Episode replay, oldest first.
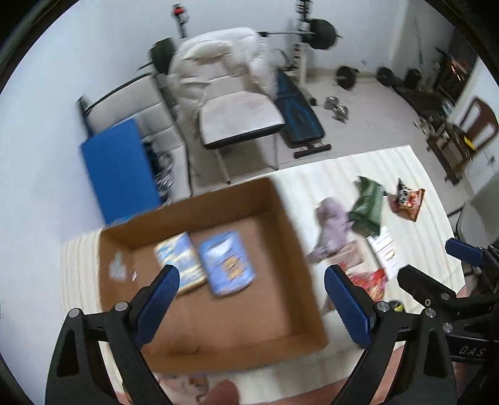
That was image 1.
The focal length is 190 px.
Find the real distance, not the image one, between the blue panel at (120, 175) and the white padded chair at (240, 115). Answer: roughly 66.2cm
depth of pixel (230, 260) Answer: roughly 30.7cm
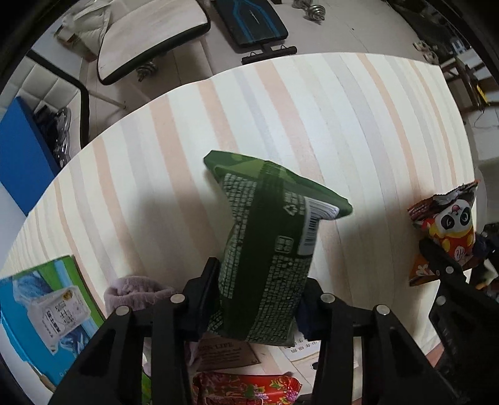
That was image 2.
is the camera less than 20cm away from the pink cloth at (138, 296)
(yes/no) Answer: yes
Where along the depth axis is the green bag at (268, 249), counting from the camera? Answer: roughly 7.7cm
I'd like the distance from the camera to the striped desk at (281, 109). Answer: roughly 9.7cm
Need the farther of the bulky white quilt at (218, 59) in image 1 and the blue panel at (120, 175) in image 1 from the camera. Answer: the bulky white quilt
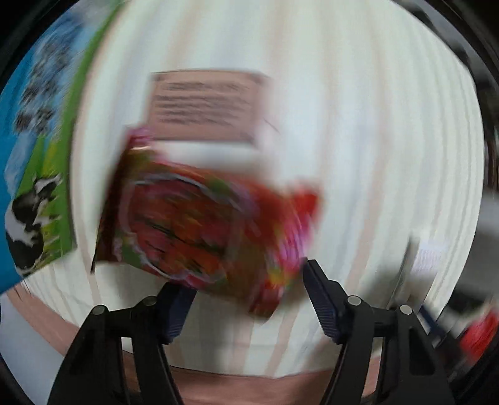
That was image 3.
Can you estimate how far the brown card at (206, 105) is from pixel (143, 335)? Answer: roughly 10.1cm
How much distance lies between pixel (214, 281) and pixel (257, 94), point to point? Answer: roughly 8.7cm
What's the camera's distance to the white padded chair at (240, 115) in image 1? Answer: roughly 91.5cm
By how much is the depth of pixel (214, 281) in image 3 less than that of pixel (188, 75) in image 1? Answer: 71.5cm
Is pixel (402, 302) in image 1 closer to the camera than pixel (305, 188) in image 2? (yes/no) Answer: no
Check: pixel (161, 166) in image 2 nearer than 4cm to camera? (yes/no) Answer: no
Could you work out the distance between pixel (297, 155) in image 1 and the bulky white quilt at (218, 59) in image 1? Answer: roughly 82.1cm
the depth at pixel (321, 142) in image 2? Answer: roughly 9.9cm
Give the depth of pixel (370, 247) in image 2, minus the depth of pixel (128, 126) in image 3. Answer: 2.7cm
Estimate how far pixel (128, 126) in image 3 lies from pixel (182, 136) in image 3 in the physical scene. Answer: roughly 3.5cm
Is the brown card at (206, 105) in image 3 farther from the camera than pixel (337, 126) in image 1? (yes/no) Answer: no
